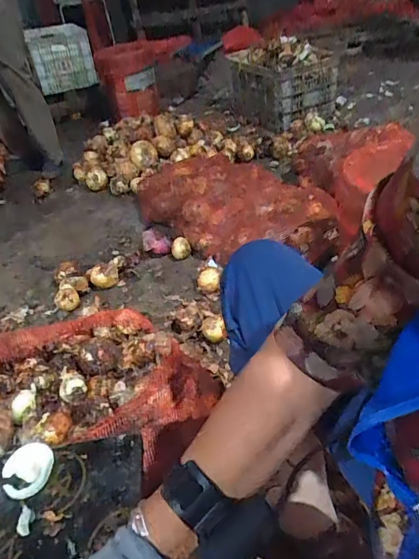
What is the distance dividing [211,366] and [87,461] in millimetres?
472

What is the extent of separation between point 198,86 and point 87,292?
1.349 m

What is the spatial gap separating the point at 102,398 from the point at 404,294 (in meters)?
0.651

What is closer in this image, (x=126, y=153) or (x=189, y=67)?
(x=126, y=153)

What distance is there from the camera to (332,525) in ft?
2.014

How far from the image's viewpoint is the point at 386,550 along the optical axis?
13.22 inches

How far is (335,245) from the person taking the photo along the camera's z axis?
1.147 m

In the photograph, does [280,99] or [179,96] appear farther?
[179,96]

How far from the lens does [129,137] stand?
1658mm

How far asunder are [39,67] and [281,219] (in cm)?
178.7

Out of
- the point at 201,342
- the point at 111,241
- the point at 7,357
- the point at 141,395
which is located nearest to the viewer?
the point at 141,395

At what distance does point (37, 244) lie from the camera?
1.474 meters

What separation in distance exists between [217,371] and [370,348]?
672 millimetres

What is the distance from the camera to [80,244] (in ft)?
4.597

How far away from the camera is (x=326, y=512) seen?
0.622 metres

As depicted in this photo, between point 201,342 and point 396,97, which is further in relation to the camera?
point 396,97

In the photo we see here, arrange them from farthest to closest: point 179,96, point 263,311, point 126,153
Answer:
1. point 179,96
2. point 126,153
3. point 263,311

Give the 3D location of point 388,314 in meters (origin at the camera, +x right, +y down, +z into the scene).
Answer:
(0.119, 0.023, 0.285)

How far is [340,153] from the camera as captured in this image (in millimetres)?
1316

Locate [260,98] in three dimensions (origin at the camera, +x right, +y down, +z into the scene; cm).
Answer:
(22.2, -78.6, 184.8)

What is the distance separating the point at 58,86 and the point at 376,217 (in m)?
2.427

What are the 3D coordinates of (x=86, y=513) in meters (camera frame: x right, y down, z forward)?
(-0.141, 0.266, 0.485)

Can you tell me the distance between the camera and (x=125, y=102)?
6.758ft
